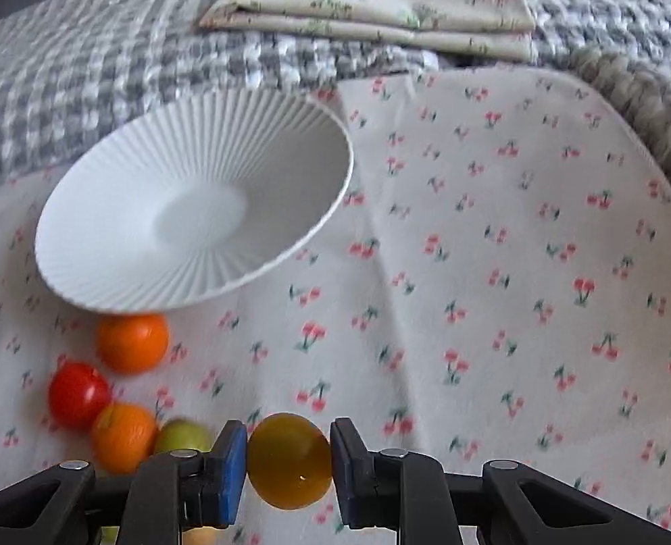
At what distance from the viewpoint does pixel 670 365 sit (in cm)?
21.7

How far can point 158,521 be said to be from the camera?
6.6cm

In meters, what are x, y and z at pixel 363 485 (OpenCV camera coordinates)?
(0.006, 0.041, 0.093)

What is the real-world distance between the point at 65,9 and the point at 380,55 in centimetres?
57.1

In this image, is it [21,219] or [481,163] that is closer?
[481,163]

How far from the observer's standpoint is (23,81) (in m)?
0.428

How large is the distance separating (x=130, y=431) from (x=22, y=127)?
1.156ft

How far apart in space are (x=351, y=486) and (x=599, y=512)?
0.160 feet

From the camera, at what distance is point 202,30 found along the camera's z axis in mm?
439

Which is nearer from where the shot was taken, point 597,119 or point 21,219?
point 597,119

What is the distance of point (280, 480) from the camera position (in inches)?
4.88

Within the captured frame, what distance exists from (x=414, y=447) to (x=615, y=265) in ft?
0.514

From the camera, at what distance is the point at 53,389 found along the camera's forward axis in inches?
9.28

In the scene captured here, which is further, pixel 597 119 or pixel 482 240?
pixel 597 119

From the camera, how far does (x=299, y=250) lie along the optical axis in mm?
311

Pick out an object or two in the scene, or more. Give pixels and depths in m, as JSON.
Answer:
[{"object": "yellow-orange tomato", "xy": [288, 470], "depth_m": 0.124}, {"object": "red tomato", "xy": [79, 394], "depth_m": 0.234}, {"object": "green fruit", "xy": [182, 436], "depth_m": 0.216}, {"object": "empty white ribbed plate", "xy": [101, 175], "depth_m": 0.346}, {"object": "mandarin", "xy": [132, 342], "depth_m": 0.250}]

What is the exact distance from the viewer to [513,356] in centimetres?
24.3

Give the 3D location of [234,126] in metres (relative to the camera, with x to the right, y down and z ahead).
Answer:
(-0.075, -0.111, 0.366)
